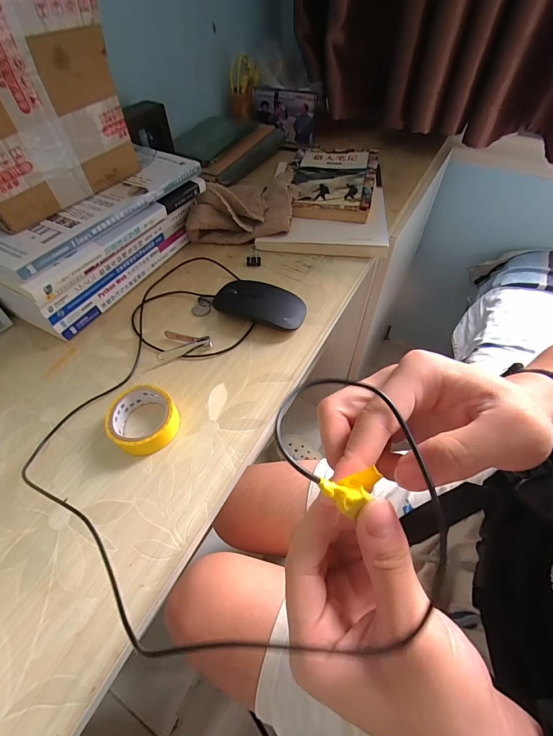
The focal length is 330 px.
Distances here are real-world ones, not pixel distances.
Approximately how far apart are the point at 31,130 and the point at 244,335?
0.270m

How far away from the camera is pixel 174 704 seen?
65.1cm

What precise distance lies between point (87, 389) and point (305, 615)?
0.298 m

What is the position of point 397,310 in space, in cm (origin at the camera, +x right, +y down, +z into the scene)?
(43.9, -21.0, 120.0)

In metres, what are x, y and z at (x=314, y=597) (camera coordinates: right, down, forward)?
(0.019, 0.112, 0.162)

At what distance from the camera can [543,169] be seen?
734mm

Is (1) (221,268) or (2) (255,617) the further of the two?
(1) (221,268)

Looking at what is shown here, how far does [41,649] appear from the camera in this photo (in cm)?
22.2

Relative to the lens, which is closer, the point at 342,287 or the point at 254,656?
the point at 254,656

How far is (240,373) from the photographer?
35.5 cm

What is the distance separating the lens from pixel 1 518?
271 mm

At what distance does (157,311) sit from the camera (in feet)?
1.356

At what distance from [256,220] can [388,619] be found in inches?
18.51

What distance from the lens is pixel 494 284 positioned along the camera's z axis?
796 mm

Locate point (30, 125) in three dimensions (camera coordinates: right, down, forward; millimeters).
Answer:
(-223, -220, 303)

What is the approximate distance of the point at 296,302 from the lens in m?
0.394

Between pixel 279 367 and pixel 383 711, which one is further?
pixel 279 367

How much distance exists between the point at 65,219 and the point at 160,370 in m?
0.186

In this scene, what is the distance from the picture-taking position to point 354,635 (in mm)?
149

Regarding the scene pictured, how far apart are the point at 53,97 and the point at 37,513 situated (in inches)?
14.72

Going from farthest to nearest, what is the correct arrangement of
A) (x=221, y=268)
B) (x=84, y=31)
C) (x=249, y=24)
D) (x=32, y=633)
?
(x=249, y=24), (x=221, y=268), (x=84, y=31), (x=32, y=633)

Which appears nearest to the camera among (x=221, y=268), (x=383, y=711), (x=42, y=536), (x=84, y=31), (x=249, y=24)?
(x=383, y=711)

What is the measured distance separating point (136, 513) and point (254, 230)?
386 millimetres
